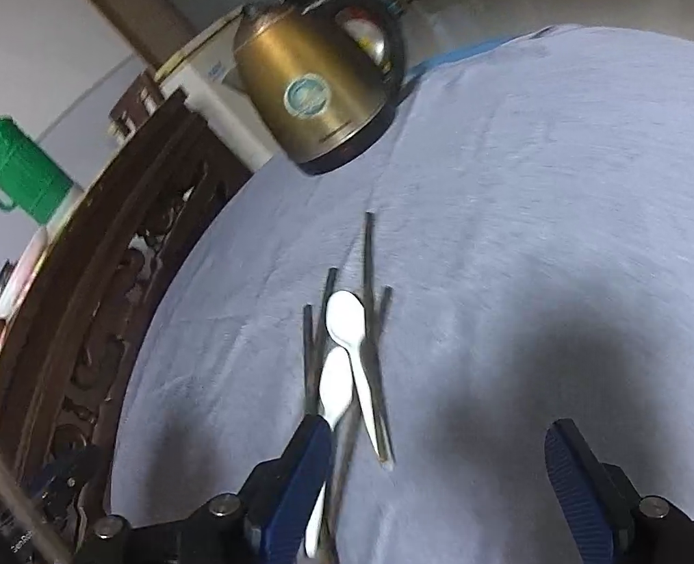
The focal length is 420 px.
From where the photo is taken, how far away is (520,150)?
33.3cm

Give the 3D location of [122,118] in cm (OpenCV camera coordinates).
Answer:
(-86.2, -60.4, 132.4)

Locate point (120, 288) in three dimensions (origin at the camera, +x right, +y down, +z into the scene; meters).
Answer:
(-0.367, 0.004, 0.607)

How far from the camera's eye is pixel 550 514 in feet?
0.539

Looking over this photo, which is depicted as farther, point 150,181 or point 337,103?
point 150,181

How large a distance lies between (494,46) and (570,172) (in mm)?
324

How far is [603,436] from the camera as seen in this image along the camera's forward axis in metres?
0.170

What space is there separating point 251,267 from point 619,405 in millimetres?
410

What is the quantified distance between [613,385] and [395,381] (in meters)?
0.139

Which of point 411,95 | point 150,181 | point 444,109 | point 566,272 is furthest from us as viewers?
point 150,181

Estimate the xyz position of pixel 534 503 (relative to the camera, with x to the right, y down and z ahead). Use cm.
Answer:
(9.0, 11.1, 17.3)

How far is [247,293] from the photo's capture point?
1.509 feet

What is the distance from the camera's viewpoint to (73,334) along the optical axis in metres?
0.512

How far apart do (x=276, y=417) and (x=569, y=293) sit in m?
0.234

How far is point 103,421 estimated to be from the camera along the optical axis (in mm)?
513

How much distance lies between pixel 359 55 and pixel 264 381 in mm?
386

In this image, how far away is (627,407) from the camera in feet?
0.558

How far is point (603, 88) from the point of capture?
0.319 meters

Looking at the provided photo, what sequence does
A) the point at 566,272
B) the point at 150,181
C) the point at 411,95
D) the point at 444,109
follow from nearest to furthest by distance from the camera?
the point at 566,272 → the point at 444,109 → the point at 411,95 → the point at 150,181

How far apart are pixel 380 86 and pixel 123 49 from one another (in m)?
2.241

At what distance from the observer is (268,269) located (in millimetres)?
462

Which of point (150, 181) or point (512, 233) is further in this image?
point (150, 181)

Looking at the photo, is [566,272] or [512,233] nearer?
[566,272]
